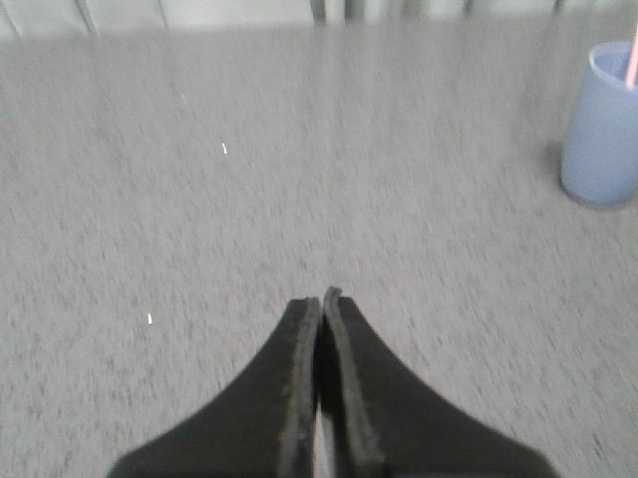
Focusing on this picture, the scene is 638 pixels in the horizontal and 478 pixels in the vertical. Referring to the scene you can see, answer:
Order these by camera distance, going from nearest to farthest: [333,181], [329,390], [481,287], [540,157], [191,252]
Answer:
[329,390], [481,287], [191,252], [333,181], [540,157]

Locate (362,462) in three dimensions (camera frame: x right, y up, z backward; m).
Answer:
(0.005, -0.031, -0.062)

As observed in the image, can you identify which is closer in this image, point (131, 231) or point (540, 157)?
point (131, 231)

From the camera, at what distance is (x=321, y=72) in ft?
1.885

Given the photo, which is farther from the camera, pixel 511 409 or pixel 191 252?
pixel 191 252

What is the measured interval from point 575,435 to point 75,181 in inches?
15.93

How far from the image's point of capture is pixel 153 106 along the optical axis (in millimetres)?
514

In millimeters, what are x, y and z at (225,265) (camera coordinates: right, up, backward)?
(-67, -35, -349)

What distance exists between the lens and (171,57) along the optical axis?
1.961 ft

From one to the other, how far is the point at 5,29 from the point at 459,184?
1.909ft

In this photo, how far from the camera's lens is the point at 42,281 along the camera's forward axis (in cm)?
33.7

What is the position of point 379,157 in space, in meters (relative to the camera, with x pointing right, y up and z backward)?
(0.055, 0.054, -0.450)

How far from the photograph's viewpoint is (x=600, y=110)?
0.349 metres

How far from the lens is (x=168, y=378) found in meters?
0.283

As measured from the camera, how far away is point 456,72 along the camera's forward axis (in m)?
0.578

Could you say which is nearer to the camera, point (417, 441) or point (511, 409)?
point (417, 441)

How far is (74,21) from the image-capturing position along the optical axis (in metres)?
0.617

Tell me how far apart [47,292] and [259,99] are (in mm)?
292

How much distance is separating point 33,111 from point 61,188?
147 millimetres

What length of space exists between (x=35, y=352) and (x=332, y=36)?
1.682ft

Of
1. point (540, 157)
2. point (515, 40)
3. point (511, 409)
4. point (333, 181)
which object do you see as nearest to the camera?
point (511, 409)

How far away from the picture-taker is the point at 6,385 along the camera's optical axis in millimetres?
279

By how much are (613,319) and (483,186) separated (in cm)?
14.5
